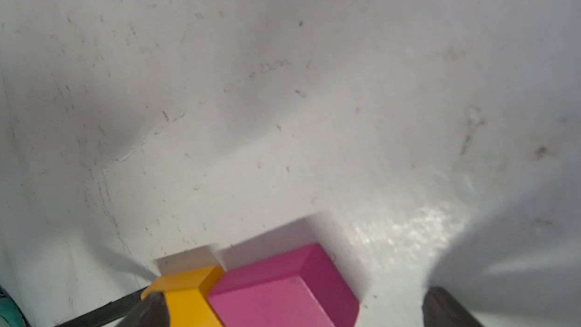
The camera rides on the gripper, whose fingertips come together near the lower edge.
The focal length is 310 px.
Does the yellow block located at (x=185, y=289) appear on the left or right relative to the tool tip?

left

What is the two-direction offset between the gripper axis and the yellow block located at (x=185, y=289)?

0.051 meters to the left, 0.039 meters down

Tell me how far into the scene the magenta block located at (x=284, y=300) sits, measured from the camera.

around 0.111 meters

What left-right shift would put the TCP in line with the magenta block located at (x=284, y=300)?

0.003 meters to the left

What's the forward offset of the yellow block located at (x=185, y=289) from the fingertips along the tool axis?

around 0.036 meters

